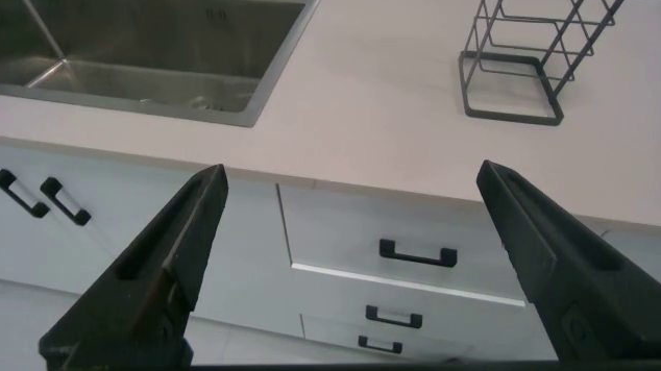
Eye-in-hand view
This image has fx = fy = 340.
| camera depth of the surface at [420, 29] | 58.6 cm |
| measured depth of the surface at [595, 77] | 51.5 cm |
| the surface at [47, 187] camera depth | 48.9 cm |
